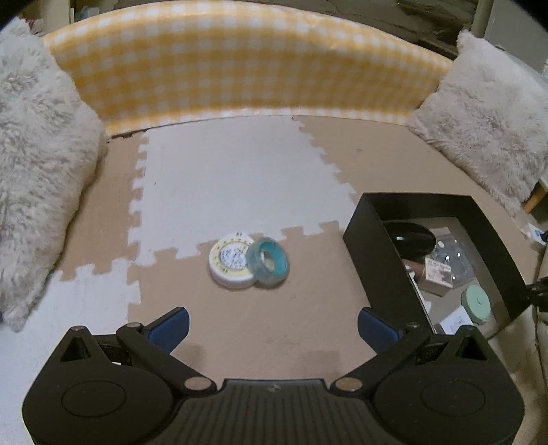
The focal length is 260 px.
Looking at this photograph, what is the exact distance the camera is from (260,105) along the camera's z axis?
1.461ft

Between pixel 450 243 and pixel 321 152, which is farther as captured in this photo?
pixel 321 152

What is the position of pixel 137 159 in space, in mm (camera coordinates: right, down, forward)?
(-212, -142, 342)

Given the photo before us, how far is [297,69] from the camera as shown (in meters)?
0.375

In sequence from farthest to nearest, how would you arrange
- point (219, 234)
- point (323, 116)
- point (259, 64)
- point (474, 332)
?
point (323, 116) → point (259, 64) → point (219, 234) → point (474, 332)

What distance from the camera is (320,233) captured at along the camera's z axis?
0.293 m

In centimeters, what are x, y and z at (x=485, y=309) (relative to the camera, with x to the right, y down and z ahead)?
(26.8, 7.6, 23.3)

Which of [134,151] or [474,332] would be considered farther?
[134,151]

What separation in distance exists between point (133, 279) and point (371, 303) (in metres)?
0.242

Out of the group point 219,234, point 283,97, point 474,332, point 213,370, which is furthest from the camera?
point 283,97

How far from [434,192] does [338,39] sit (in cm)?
32.6

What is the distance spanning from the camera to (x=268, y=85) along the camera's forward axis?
0.401 m

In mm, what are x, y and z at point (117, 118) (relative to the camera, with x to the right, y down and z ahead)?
(-290, -244, 366)

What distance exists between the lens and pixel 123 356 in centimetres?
8.1

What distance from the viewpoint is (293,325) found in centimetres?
22.5

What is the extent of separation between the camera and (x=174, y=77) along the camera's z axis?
0.331 m

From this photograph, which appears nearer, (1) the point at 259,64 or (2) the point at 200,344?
(2) the point at 200,344

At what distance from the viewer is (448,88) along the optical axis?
41.3 centimetres

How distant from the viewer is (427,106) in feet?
1.565

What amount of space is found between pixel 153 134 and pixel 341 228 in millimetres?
360

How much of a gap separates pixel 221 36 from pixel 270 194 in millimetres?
270

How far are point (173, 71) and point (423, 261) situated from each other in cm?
45.9

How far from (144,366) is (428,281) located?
27.6cm
